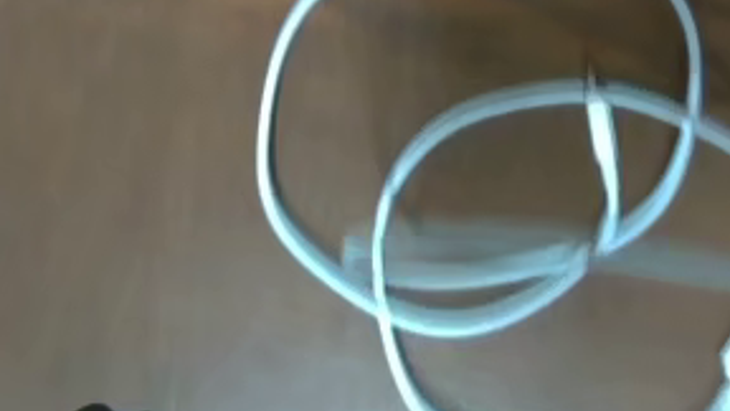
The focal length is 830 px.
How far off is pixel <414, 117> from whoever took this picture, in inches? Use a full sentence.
Pixel <414, 117> lies at roughly 9.2 in from the camera.
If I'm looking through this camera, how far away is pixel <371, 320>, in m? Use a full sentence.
The range from the camera to pixel <371, 320> is 0.232 m.
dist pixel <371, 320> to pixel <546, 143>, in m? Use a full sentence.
The distance from pixel <371, 320> to pixel <546, 143> is 0.070 m.
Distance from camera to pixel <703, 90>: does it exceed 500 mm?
no
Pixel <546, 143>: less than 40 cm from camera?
yes
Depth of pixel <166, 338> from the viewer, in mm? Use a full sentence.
Looking through the camera, pixel <166, 338> is about 241 mm away.
